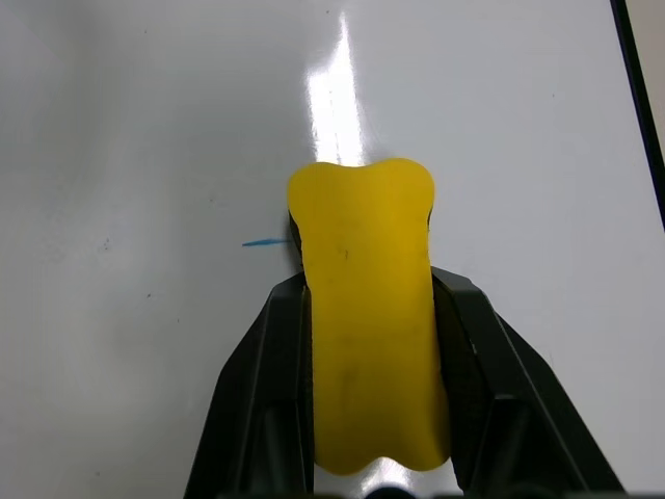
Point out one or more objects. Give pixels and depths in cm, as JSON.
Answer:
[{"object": "yellow eraser", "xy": [366, 313], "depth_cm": 8.3}]

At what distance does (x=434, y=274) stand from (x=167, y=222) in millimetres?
73

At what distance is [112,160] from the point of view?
11.4 centimetres

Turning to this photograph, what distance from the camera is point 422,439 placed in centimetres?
7.6

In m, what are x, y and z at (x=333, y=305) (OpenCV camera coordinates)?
(0.001, 0.011, 0.084)

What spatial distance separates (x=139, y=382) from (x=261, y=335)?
0.056 metres

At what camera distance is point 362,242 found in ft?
0.290

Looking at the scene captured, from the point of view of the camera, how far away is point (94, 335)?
0.108m

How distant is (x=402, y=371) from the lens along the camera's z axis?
0.260 ft

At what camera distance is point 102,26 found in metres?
0.117

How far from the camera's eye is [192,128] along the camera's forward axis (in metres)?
0.117

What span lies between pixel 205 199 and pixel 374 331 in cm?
6.3

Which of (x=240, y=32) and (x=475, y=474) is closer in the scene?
(x=475, y=474)

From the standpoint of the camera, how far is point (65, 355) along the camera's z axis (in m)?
0.107

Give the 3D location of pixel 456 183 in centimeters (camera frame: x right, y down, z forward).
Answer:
(3.9, -2.0, 12.3)

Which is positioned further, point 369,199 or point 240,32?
point 240,32

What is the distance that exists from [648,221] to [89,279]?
16.9 cm

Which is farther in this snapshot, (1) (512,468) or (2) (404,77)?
(2) (404,77)
